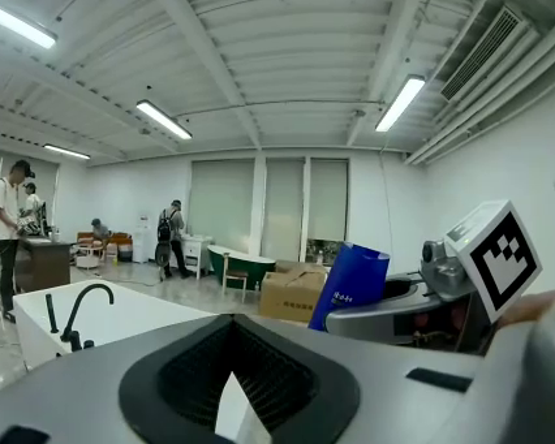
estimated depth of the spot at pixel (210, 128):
3.4 meters
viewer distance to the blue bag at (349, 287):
0.2 meters
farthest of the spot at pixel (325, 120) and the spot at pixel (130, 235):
the spot at pixel (130, 235)
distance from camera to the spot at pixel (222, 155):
4.2 meters
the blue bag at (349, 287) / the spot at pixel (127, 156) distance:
6.0 meters
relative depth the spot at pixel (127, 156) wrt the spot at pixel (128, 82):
2.4 meters
